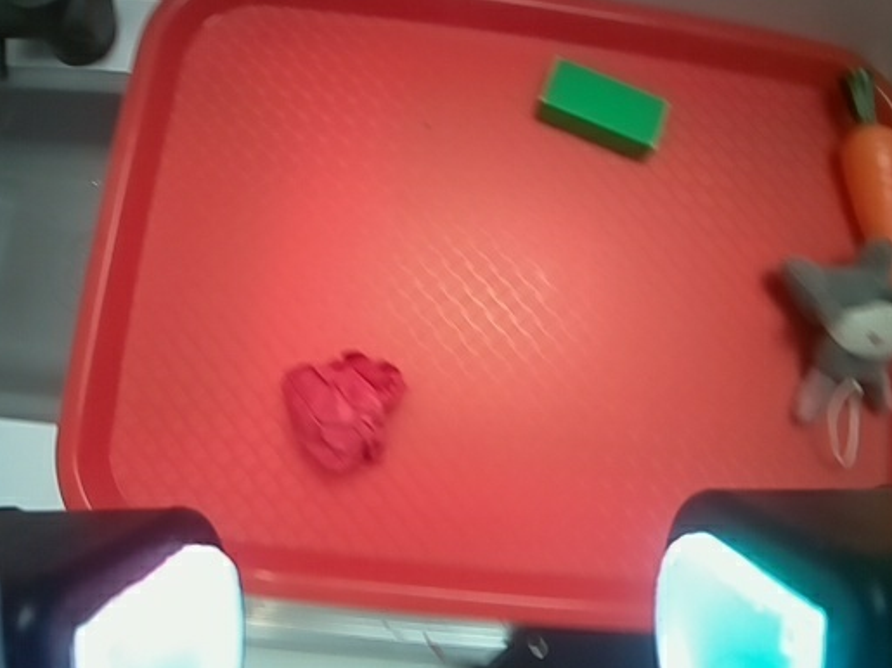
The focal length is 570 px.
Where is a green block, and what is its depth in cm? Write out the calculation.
Position in the image: (584, 101)
Endpoints: (544, 85), (661, 134)
Size in pixels = √((661 − 544)² + (134 − 85)²) = 127 px
Real size ≈ 7.1 cm
Distance from the camera = focal length × real size ÷ size in pixels = 570 × 7.1 ÷ 127 = 31.9 cm
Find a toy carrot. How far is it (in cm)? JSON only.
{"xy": [872, 153], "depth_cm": 31.3}
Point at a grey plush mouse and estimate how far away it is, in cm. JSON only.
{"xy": [858, 303], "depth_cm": 28.2}
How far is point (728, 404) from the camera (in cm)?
30.6
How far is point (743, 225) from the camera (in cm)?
32.2
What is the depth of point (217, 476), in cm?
28.7
